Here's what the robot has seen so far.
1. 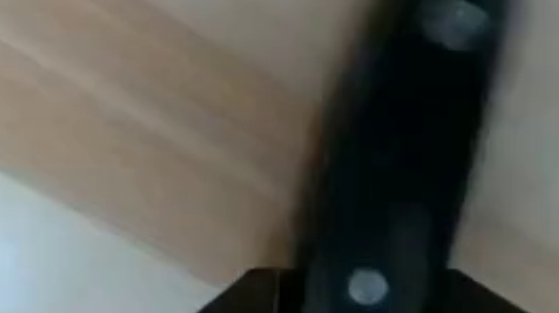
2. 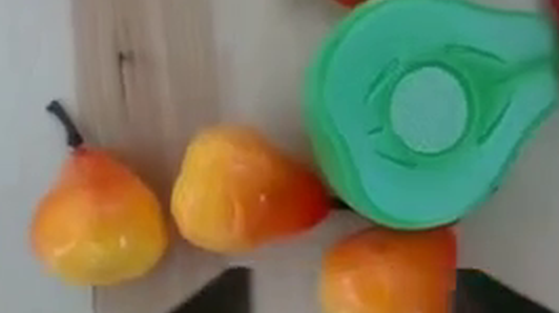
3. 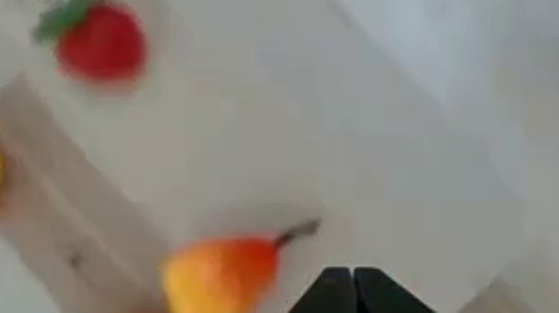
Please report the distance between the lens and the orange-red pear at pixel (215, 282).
192 millimeters
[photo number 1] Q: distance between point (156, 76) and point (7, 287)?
45 millimeters
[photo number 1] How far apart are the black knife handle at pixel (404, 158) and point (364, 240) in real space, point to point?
13 millimeters
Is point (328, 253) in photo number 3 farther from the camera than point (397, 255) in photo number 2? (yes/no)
yes
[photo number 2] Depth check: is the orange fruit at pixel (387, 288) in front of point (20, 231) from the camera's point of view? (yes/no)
yes
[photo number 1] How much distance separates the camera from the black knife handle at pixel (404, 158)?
89 millimeters
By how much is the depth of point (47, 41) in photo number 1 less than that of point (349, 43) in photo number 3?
127 millimeters
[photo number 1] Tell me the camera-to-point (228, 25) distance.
93 millimeters
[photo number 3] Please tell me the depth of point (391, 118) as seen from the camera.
219 millimeters
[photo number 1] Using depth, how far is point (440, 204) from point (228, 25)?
37 millimeters
